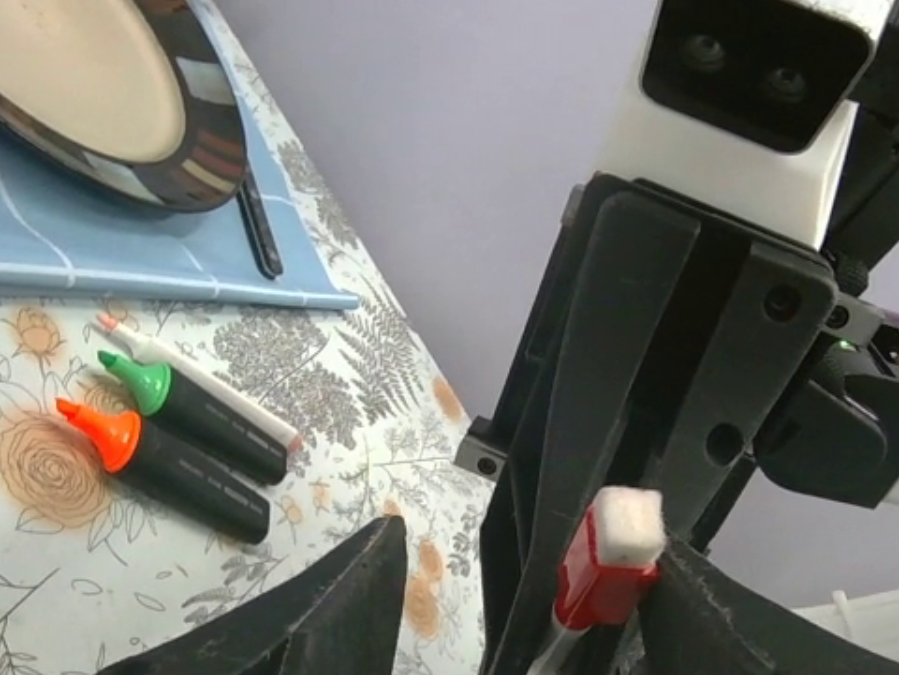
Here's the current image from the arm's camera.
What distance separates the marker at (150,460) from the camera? The z-distance from the camera to the marker at (150,460) is 27.4cm.
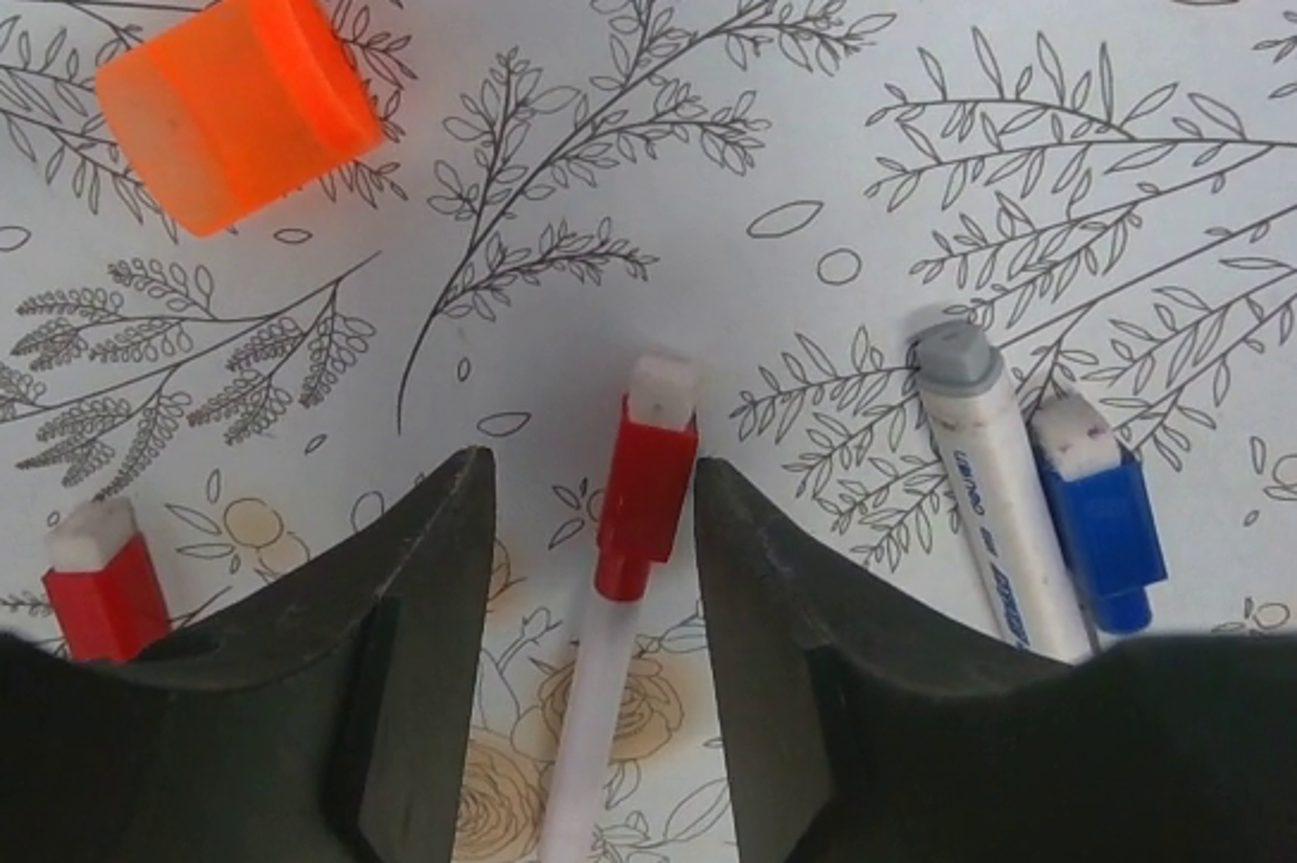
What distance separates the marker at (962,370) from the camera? The z-distance from the camera to the marker at (962,370) is 13.5cm.
